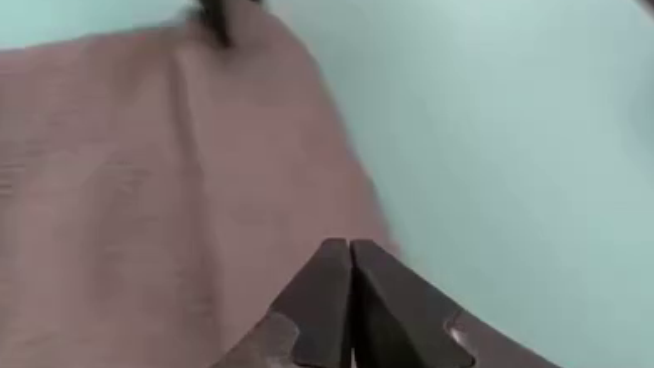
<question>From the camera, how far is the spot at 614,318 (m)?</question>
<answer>0.211 meters</answer>
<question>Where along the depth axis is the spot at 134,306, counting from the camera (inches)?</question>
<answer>8.5 inches</answer>
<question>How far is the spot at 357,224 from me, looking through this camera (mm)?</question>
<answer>237 millimeters</answer>
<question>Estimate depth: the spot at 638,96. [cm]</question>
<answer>27.7 centimeters</answer>
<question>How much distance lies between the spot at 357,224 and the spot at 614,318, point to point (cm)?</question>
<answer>10.5 centimeters</answer>
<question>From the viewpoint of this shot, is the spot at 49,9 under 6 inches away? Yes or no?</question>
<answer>no</answer>
